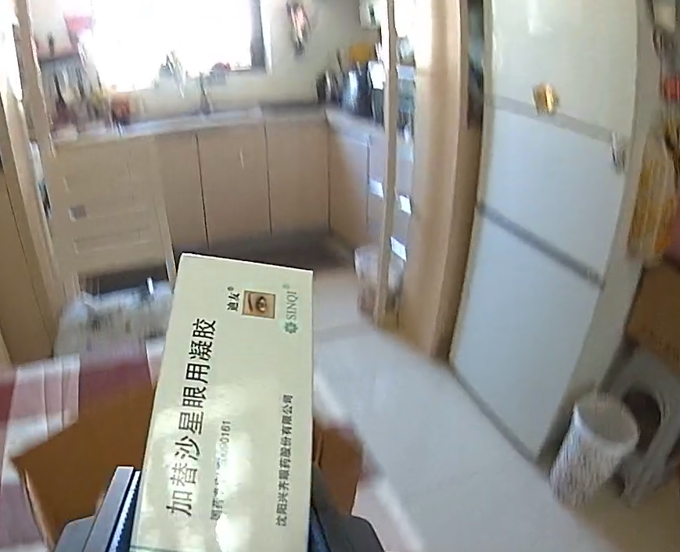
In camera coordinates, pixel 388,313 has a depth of 217.1cm.
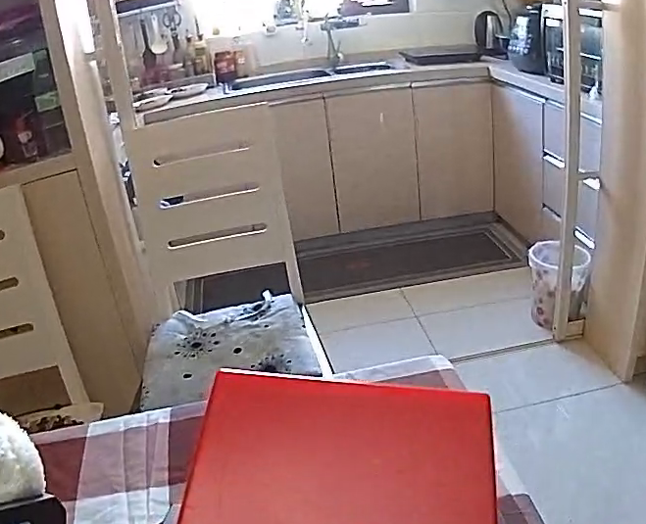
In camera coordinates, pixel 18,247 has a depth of 116.4cm.
